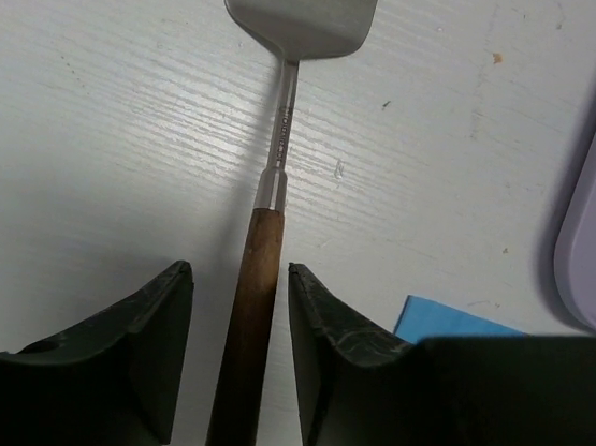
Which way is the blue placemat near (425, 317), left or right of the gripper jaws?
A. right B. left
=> A
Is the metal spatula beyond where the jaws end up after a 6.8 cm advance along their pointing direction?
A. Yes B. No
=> A
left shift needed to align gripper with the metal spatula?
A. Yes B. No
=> B
